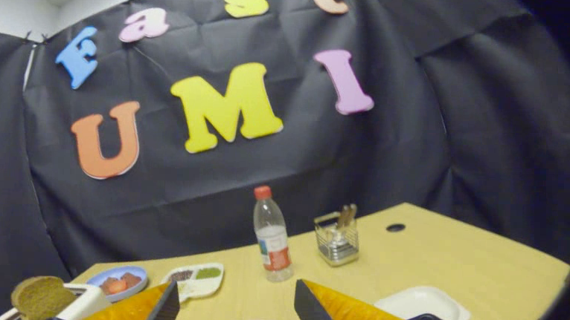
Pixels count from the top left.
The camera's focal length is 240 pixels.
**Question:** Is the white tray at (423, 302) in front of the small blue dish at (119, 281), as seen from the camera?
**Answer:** Yes.

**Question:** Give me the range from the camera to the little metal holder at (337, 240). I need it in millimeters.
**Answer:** 467

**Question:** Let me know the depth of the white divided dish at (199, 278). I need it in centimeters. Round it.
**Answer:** 48

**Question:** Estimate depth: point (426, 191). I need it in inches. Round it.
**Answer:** 35

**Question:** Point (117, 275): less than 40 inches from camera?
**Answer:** Yes.

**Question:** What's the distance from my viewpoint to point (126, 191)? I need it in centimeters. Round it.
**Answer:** 72

